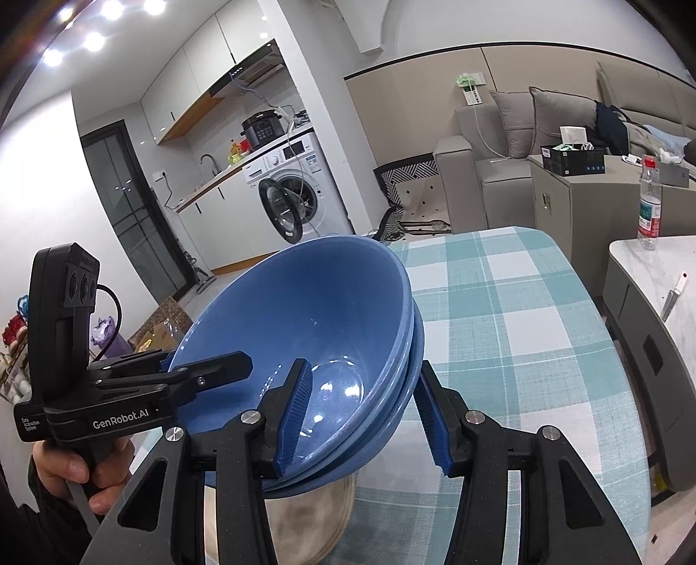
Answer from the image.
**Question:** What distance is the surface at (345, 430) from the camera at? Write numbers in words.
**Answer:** Three inches

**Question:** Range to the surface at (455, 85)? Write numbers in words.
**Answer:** Fifty inches

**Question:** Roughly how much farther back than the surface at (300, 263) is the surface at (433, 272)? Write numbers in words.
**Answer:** Ten inches

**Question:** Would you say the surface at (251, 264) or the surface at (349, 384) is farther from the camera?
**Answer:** The surface at (251, 264)

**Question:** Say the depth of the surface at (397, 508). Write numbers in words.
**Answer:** Seven inches

